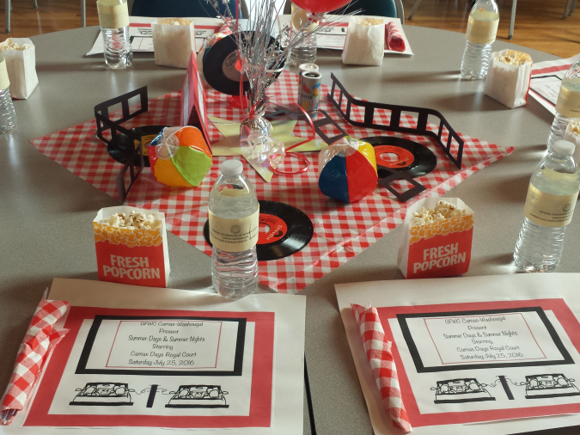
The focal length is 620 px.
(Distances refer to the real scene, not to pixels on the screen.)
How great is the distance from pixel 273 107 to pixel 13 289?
89 centimetres

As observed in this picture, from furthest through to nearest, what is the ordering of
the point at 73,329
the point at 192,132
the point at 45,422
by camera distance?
the point at 192,132 → the point at 73,329 → the point at 45,422

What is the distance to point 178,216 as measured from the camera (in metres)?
1.26

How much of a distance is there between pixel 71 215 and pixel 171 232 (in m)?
0.22

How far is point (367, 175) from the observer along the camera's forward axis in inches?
51.1

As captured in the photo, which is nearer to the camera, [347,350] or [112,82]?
[347,350]

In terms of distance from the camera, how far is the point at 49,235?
3.89 ft

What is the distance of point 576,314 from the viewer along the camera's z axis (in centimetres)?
103

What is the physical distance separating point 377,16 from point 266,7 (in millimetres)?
942

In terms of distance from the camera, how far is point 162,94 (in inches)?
68.7

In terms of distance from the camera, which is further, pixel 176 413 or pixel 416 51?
pixel 416 51

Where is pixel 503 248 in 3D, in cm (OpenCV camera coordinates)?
(41, 6, 119)

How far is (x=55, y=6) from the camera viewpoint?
4.70 metres

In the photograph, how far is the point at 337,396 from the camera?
87cm

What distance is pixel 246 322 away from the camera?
3.23ft

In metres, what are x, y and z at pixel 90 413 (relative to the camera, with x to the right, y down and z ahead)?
(-0.27, 0.26, 0.82)

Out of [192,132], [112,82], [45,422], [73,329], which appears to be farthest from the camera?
[112,82]

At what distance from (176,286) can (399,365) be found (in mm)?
403

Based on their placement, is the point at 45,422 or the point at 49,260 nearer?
the point at 45,422

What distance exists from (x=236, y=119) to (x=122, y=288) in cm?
73

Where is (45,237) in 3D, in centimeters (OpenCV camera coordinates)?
(-47, 4, 118)

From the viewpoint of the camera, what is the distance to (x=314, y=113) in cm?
165

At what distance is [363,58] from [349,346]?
3.93 ft
